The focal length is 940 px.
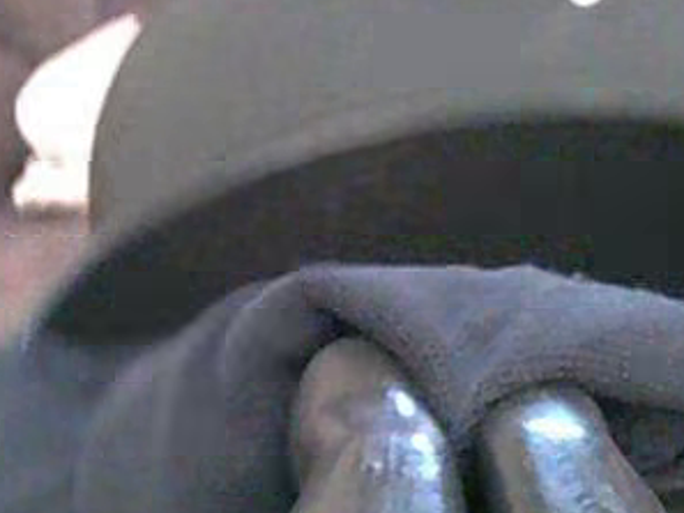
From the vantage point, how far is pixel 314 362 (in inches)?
3.80

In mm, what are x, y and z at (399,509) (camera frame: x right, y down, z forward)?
(4, 18, 64)

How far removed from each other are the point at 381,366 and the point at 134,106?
0.475 m

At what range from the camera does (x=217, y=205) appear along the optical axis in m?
0.423

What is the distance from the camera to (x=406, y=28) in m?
0.488

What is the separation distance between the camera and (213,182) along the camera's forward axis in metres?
0.421

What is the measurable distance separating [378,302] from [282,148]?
1.146ft

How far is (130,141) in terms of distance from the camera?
53.9cm

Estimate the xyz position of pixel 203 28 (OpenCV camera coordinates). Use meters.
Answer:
(-0.076, -0.124, 0.522)

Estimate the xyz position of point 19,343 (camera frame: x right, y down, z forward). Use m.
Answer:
(-0.108, 0.029, 0.306)

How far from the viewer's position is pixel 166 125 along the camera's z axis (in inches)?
20.87

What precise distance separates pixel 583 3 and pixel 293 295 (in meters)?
0.401

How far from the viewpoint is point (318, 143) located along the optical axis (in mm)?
438

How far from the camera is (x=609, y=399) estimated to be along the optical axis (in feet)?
0.288

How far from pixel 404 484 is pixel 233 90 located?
0.466m

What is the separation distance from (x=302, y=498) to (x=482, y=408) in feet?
0.059

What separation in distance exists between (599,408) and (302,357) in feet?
0.102

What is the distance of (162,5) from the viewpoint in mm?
535
